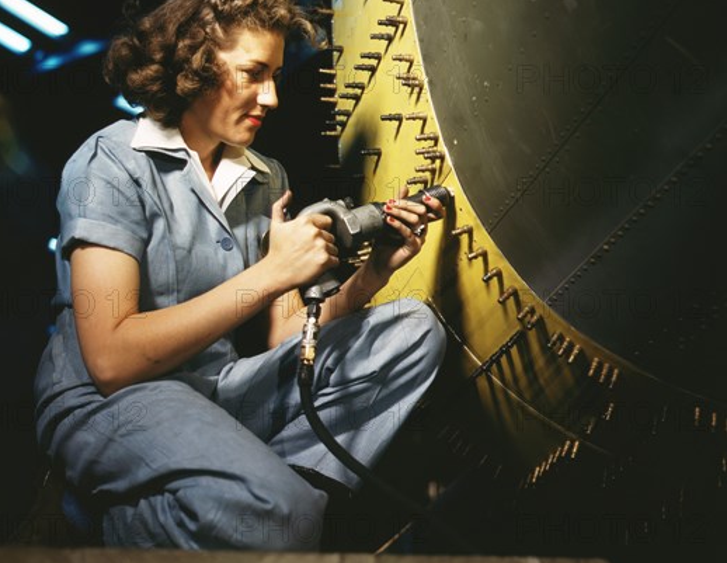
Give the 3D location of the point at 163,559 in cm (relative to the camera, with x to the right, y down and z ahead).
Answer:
(-21, 29, 81)

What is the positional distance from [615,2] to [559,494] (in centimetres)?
90

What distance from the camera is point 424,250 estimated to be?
5.18ft

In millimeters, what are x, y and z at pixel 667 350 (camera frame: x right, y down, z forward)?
(461, 104, 1159)

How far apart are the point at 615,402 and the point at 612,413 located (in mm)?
27

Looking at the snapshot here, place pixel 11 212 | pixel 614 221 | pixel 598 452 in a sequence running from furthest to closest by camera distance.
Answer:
pixel 11 212
pixel 598 452
pixel 614 221

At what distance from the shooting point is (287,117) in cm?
229

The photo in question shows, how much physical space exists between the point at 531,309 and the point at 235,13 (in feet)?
2.93

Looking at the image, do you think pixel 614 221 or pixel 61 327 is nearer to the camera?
pixel 614 221

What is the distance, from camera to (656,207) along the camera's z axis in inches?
42.7

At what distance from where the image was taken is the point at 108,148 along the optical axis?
4.91 feet

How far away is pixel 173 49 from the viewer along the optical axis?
5.45 ft

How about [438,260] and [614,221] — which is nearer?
[614,221]

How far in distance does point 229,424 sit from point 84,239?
0.40 meters

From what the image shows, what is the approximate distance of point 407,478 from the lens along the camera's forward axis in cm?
194

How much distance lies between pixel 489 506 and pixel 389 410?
1.45 ft

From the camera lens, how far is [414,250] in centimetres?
150

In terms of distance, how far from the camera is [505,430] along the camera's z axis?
57.8 inches

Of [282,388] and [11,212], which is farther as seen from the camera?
[11,212]

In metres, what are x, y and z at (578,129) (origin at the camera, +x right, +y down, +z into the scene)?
(0.32, -0.22, 1.13)

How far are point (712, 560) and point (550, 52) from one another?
1229mm

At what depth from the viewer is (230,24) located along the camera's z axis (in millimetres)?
1641

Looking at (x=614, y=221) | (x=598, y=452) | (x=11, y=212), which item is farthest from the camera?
(x=11, y=212)
